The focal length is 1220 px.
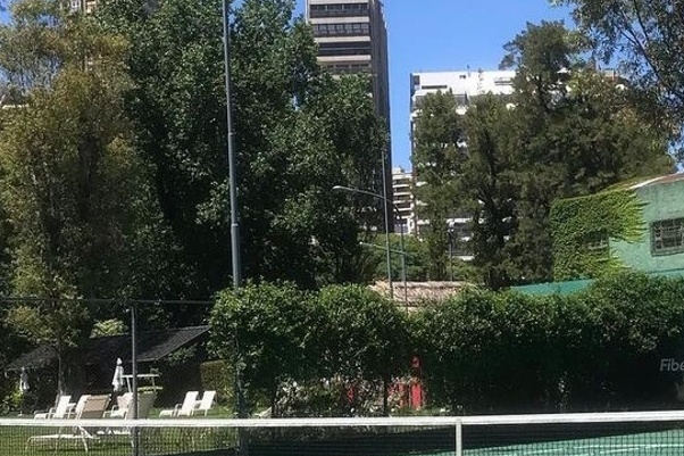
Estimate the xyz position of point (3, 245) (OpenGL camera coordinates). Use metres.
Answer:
(-10.70, -0.54, -39.70)

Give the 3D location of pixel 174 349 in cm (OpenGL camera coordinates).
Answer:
(-373, -272, -2765)

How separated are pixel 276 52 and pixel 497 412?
79.0 feet

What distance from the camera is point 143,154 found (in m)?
42.7

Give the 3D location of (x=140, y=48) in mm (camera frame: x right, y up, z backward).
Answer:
(-7093, 6340, -43770)

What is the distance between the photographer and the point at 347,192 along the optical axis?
44461 millimetres

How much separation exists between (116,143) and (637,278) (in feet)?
46.8

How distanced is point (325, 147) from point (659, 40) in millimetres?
20072

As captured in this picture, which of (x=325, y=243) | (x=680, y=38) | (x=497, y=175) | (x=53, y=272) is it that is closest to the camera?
(x=680, y=38)

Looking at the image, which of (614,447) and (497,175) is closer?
(614,447)

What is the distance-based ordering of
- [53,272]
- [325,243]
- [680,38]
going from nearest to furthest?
[680,38]
[53,272]
[325,243]

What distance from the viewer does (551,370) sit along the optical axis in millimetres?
25022

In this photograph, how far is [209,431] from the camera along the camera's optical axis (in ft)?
65.8

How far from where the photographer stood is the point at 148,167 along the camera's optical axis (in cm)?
4077

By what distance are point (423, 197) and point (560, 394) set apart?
47.1m

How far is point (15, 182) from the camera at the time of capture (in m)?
32.5

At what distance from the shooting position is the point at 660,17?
77.5 feet

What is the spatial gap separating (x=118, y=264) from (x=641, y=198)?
20.0 m

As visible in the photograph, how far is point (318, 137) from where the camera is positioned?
42908mm

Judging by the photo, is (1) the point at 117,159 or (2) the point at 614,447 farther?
(1) the point at 117,159

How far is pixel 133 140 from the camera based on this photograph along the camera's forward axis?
39.1 metres

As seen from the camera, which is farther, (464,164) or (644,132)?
(464,164)

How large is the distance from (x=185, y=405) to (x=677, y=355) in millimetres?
10527
